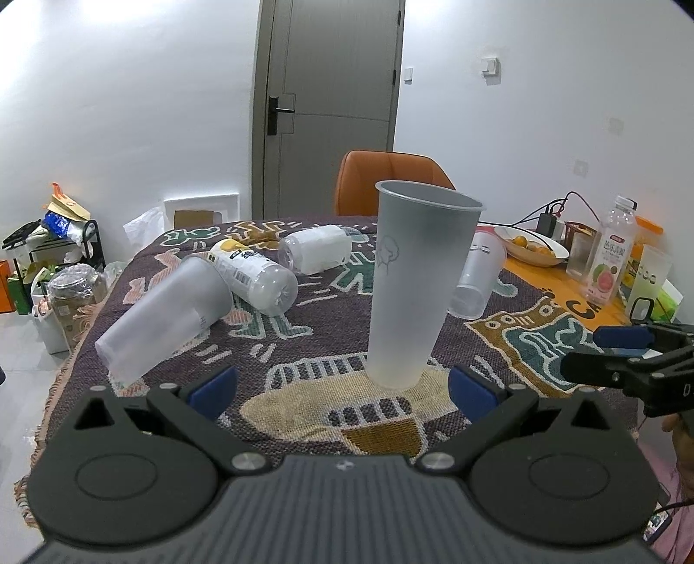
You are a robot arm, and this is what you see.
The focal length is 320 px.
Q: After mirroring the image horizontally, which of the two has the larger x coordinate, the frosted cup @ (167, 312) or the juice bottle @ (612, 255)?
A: The frosted cup
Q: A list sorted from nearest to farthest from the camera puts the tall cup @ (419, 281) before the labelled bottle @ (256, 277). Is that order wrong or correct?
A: Correct
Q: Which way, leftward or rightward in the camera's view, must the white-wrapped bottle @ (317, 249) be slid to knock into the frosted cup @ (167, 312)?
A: Leftward
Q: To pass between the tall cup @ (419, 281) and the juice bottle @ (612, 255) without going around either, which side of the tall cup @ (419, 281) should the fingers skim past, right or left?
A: Right
